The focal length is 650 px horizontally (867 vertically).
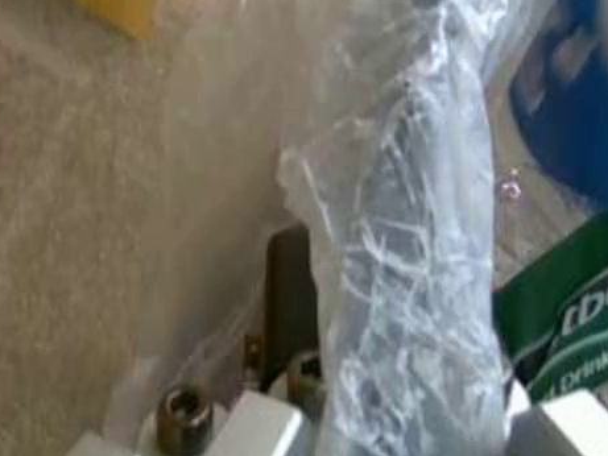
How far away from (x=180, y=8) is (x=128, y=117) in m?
0.107

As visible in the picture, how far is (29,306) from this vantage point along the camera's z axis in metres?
0.487

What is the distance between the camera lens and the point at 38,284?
19.49 inches

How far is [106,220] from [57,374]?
0.336 feet

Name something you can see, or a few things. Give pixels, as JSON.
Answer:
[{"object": "translucent bag", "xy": [405, 179]}]

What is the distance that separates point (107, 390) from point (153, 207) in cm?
12.3

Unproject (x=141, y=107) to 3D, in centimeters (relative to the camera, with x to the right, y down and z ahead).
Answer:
(-14.5, -8.1, 57.2)

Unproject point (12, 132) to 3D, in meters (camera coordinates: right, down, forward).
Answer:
(-0.240, -0.059, 0.524)

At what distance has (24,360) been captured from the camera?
474mm

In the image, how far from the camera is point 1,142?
518 millimetres

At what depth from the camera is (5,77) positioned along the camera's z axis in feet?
1.761

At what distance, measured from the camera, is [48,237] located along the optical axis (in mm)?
508

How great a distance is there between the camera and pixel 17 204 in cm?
50.7

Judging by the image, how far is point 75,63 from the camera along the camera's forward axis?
22.15 inches

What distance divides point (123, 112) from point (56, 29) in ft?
0.273
